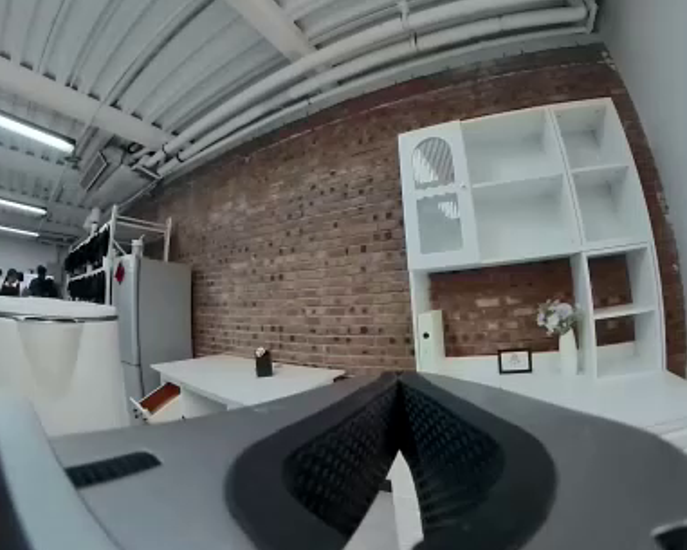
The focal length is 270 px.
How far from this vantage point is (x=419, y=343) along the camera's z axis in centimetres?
113.4

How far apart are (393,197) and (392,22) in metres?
1.039

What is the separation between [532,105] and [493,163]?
507 mm

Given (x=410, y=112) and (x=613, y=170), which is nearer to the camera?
(x=613, y=170)

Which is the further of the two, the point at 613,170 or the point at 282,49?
the point at 282,49

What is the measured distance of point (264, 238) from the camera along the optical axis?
84.76 inches

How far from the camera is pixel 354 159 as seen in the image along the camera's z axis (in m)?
1.766

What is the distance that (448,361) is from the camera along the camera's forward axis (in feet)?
4.288

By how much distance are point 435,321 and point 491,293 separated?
0.375 m

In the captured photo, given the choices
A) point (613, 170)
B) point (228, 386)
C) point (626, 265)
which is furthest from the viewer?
point (228, 386)

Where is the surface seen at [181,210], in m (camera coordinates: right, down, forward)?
(-1.879, -0.693, 2.945)

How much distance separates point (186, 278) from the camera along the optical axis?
2533mm

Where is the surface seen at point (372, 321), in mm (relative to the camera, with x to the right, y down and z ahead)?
(168, 283, 1631)

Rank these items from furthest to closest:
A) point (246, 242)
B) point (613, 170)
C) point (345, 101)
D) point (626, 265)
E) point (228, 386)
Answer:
point (246, 242) > point (345, 101) > point (228, 386) > point (626, 265) > point (613, 170)

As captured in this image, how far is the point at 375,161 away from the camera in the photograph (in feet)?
5.496

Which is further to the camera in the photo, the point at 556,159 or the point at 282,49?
the point at 282,49

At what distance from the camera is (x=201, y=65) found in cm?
184.6

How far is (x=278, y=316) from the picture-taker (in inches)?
79.75

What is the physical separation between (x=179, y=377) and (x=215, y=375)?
0.718 feet

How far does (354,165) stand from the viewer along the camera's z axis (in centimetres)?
176.0

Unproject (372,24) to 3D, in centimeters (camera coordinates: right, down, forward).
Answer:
(12.7, -177.4, 147.1)

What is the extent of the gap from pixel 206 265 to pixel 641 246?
3092 mm

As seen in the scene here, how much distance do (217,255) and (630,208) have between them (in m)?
2.945
